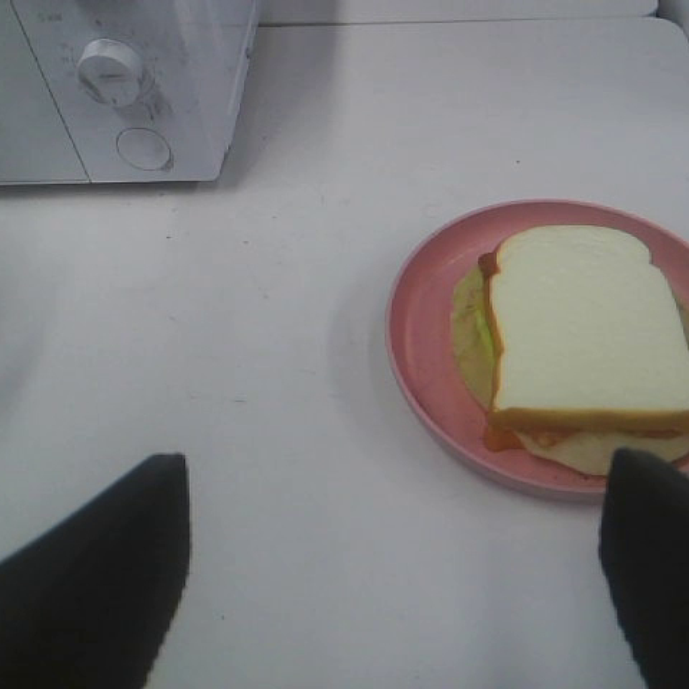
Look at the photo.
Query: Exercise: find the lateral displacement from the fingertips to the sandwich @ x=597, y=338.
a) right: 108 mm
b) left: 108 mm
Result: a
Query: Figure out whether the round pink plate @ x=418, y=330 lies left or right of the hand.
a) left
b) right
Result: b
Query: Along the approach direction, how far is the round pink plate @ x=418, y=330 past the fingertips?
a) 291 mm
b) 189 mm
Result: a
